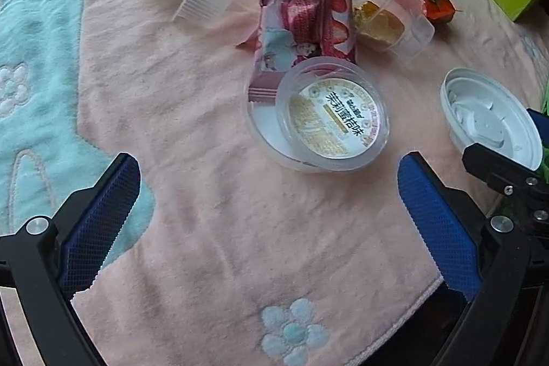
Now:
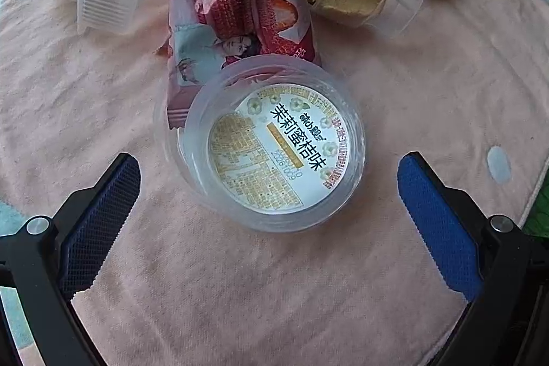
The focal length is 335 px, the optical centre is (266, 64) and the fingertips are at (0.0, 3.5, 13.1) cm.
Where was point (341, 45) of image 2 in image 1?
[369, 63]
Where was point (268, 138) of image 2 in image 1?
[324, 113]
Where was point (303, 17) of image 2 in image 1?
[352, 37]
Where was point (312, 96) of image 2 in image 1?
[356, 88]
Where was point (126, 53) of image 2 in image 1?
[211, 42]
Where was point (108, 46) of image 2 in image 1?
[196, 35]
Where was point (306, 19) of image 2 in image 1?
[353, 38]
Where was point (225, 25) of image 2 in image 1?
[301, 33]
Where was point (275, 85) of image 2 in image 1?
[332, 78]
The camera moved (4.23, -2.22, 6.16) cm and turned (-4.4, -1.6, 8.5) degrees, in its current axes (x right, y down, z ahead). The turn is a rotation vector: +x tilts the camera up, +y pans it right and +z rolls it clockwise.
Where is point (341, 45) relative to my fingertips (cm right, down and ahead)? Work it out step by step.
In image 1: (369, 63)
Lens distortion: too large to triangulate
Estimated depth ≈ 19.2 cm
Right of the camera = (x - centre x) × depth / focal length = (341 - 266) × 19.2 / 335 = 4.3 cm
Down from the camera = (y - centre y) × depth / focal length = (45 - 64) × 19.2 / 335 = -1.1 cm
Offset = (right, down, depth) - fingertips = (4.3, -1.1, 19.2) - (0.0, 3.5, 13.1) = (4.3, -4.6, 6.1) cm
Between the fingers? no
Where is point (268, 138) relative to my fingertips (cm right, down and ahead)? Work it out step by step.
In image 1: (324, 113)
Lens distortion: small
Without the rotation = (324, 113) rotated by (4.4, 1.6, -8.5) degrees = (338, 77)
Shift in x = 338 - 268 = 70 px
Pixels from centre = 338 - 266 = 72 px
Depth = (focal length × move right - pixels from centre × move ahead) / shift = (335 × 4.23 - 72 × 6.16) / 70 = (1417.05 - 443.52) / 70 = 973.53 / 70 = 13.9 cm
Right of the camera = (x - centre x) × depth / focal length = (268 - 266) × 13.9 / 335 = 0.1 cm
Down from the camera = (y - centre y) × depth / focal length = (138 - 64) × 13.9 / 335 = 3.1 cm
Offset = (right, down, depth) - fingertips = (0.1, 3.1, 13.9) - (0.0, 3.5, 13.1) = (0.1, -0.4, 0.8) cm
Between the fingers? maybe
